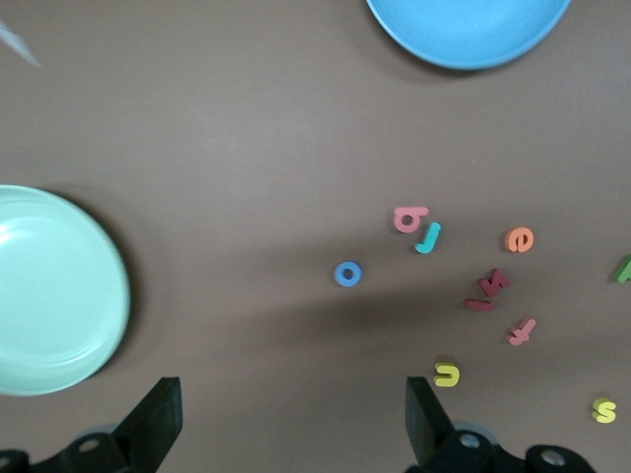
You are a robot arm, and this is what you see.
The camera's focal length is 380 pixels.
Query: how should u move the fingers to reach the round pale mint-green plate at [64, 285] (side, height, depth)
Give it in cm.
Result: 23.6 cm left, then 0.1 cm up, then 20.2 cm forward
